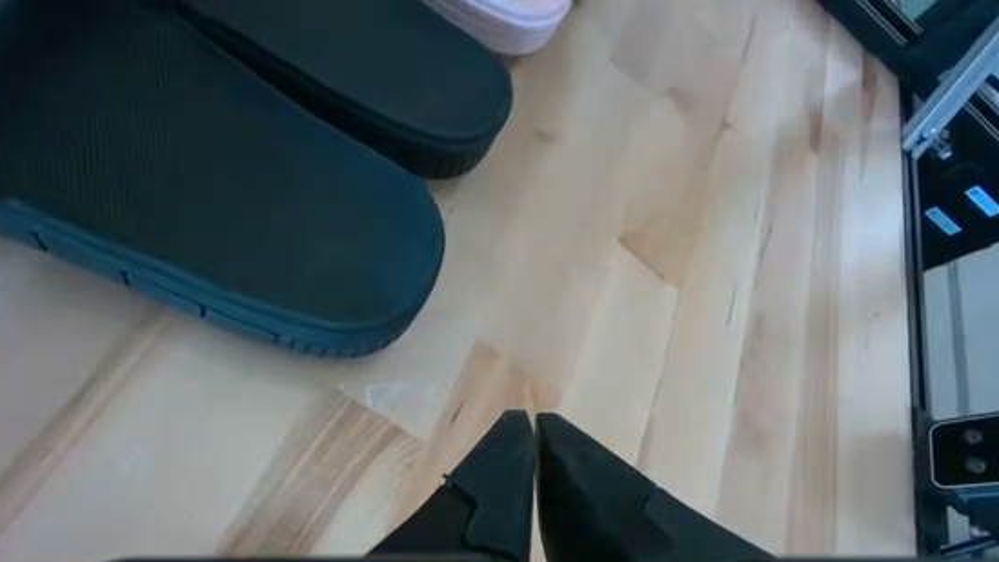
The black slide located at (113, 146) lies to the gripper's left.
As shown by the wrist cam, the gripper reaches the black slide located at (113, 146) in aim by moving up.
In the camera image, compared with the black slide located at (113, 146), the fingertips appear lower.
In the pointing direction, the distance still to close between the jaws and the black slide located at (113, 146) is 0.09 metres.
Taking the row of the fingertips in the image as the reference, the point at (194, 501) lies below it.
